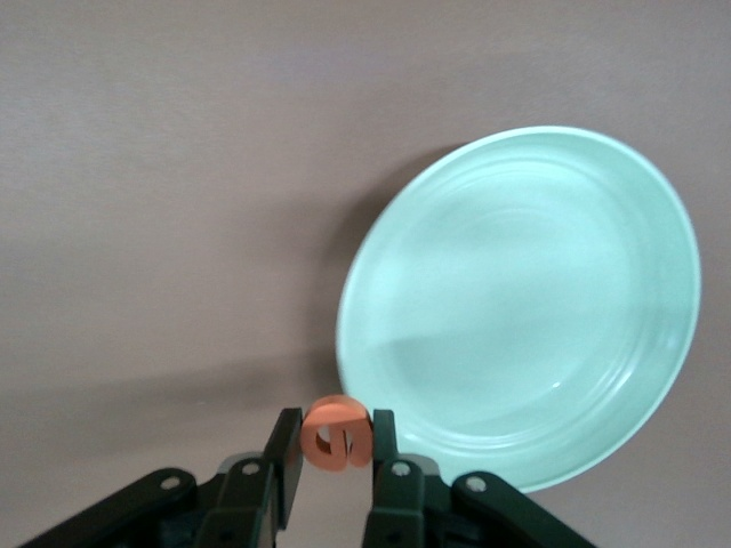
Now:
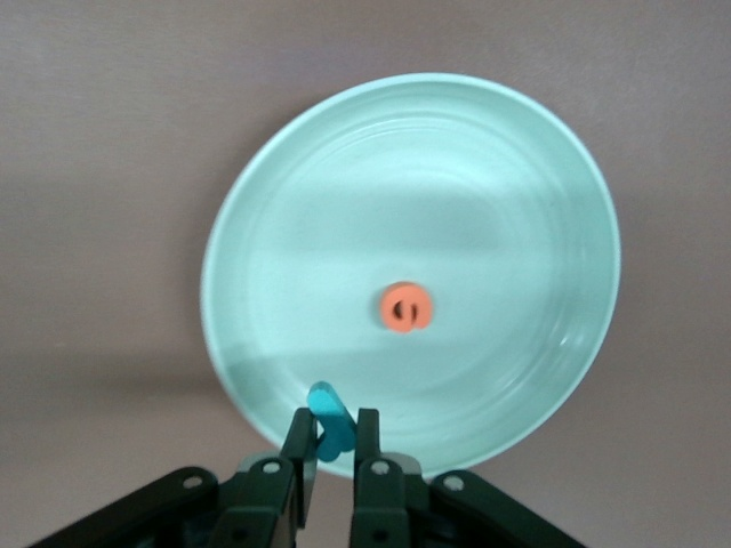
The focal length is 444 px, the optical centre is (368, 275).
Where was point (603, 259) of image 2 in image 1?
[683, 273]
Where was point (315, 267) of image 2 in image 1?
[418, 304]
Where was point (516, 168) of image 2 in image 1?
[595, 196]
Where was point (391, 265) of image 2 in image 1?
[485, 295]
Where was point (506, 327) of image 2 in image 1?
[592, 343]
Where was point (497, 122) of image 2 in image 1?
[577, 158]
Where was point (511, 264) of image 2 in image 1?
[593, 284]
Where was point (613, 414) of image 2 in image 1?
[697, 418]
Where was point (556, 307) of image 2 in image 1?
[639, 321]
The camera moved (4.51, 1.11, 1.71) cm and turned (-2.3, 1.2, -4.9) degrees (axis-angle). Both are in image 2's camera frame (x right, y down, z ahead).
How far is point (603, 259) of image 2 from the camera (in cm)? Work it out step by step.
In image 1: (683, 273)
Lens distortion: small
With the camera's turn undone = (683, 273) rotated by (2.3, -1.2, 4.9) degrees = (669, 281)
Disparity in x = 669 - 603 = 66 px
Pixels from centre = 669 - 368 = 301 px
Depth = (focal length * move right - pixels from centre * move ahead) / disparity = (444 * 4.51 - 301 * 1.71) / 66 = (2002.44 - 514.71) / 66 = 1487.73 / 66 = 22.5 cm
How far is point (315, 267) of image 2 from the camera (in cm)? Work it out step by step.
In image 1: (418, 304)
Lens distortion: small
With the camera's turn undone = (418, 304) rotated by (2.3, -1.2, 4.9) degrees = (407, 290)
Disparity in x = 407 - 315 = 92 px
Pixels from centre = 407 - 368 = 39 px
Depth = (focal length * move right - pixels from centre * move ahead) / disparity = (444 * 4.51 - 39 * 1.71) / 92 = (2002.44 - 66.69) / 92 = 1935.75 / 92 = 21.0 cm
